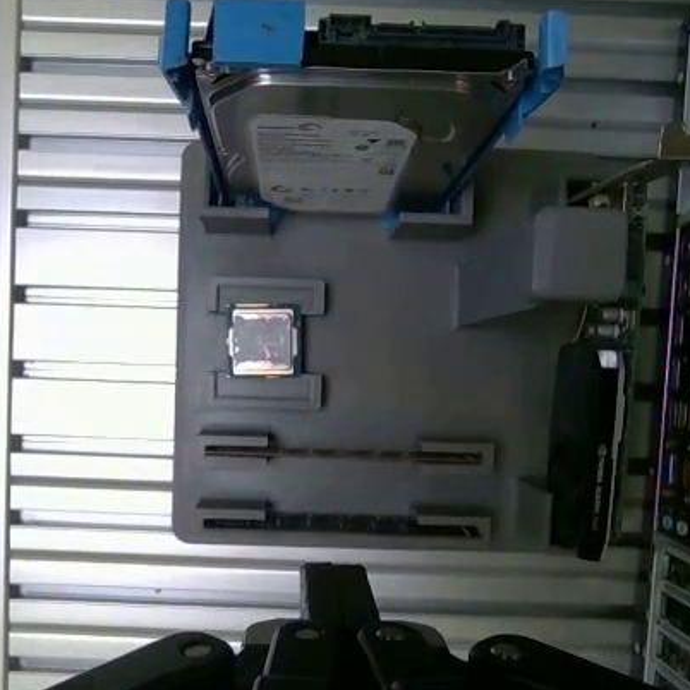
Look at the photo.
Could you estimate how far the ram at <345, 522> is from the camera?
Around 34.9 cm
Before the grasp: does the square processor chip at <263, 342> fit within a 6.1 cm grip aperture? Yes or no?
Yes
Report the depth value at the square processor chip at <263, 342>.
Around 33.5 cm
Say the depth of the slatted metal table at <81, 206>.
Around 35.2 cm
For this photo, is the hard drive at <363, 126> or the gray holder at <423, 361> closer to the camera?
The hard drive
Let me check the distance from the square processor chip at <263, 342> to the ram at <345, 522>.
Around 10.1 cm
